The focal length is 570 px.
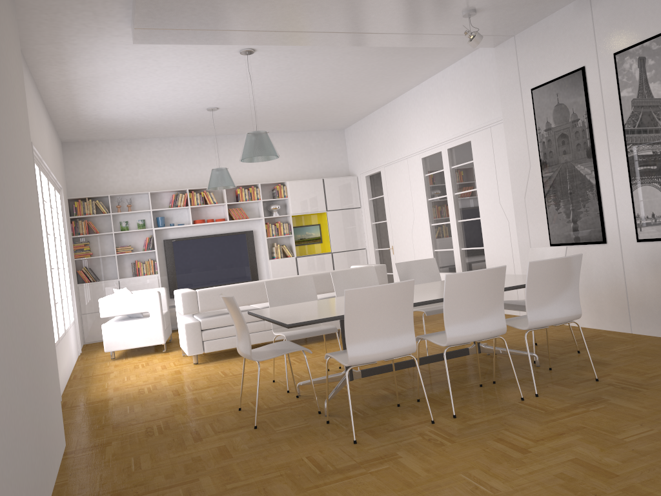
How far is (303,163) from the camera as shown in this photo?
37.9 ft

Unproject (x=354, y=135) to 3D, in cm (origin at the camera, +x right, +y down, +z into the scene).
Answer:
(48, -201, 1145)

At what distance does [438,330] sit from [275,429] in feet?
11.3

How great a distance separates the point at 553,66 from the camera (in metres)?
6.08

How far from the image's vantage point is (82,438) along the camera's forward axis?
4224 millimetres

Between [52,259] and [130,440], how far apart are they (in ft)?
11.8

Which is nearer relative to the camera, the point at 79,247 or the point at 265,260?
the point at 79,247

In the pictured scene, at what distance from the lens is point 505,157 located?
7.22 m

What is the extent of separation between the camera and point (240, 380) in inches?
217

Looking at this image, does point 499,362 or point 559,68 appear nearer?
point 499,362

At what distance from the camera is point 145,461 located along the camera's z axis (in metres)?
3.56

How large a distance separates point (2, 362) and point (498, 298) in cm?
290

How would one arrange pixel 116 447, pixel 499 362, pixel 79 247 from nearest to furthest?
pixel 116 447 < pixel 499 362 < pixel 79 247

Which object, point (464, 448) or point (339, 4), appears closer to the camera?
point (464, 448)

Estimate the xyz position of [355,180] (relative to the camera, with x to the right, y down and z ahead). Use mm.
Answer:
(499, -1114, 11497)

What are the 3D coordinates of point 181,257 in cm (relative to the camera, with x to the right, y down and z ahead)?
(-273, 39, 1045)

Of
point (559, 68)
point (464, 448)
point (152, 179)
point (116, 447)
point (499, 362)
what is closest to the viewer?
point (464, 448)

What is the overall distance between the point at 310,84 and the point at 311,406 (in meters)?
5.23

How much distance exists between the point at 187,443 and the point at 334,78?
566 centimetres

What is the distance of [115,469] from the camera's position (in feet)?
11.4

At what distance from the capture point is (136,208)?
1030cm

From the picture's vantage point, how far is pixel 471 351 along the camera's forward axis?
192 inches

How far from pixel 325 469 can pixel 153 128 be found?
792 cm
